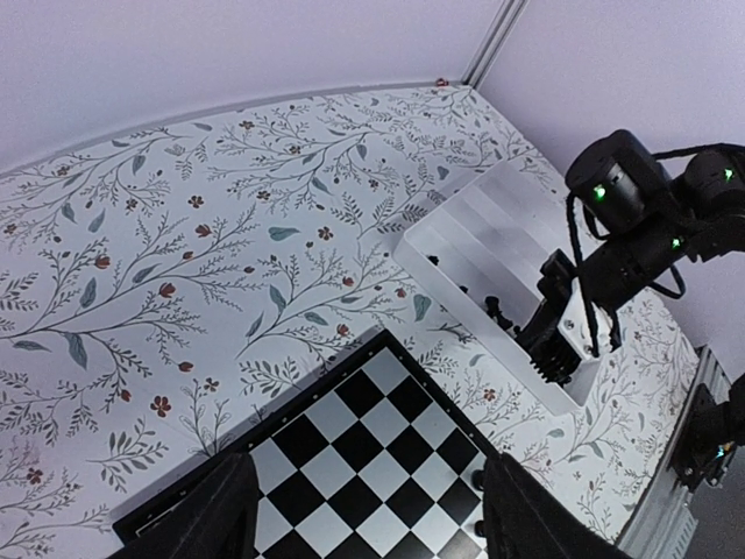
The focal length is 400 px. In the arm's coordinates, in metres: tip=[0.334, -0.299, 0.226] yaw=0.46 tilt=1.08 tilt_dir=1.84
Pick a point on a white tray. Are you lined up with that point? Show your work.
White tray: at (492, 235)
Going straight down, the gripper lands at: (280, 497)
Gap right in the picture ≈ 0.235 m
Gap up in the picture ≈ 0.307 m
Picture right, in the arm's axes = (cos(yaw), sin(yaw)) = (cos(0.46), sin(0.46)) = (0.896, 0.444)
Picture up, in the arm's axes = (-sin(yaw), cos(yaw)) = (-0.444, 0.896)
Move = gap right · picture right + gap up · picture up = 0.235 · (0.896, 0.444) + 0.307 · (-0.444, 0.896) = (0.074, 0.379) m
Target = tip + move = (0.334, -0.299) + (0.074, 0.379) = (0.408, 0.080) m
Distance to move = √(0.074² + 0.379²) = 0.386 m
Lined up (within 0.02 m)? 0.386 ≥ 0.02, so no
